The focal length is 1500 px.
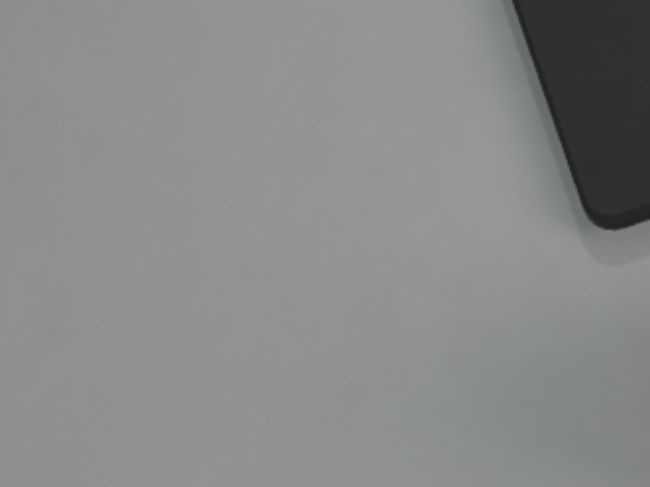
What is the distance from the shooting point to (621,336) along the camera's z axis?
0.47 meters

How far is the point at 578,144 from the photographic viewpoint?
0.49 meters

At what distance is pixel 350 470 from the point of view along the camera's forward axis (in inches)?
18.81

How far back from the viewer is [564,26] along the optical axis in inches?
20.22

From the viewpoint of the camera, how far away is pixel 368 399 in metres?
0.49

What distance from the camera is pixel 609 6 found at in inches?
20.12
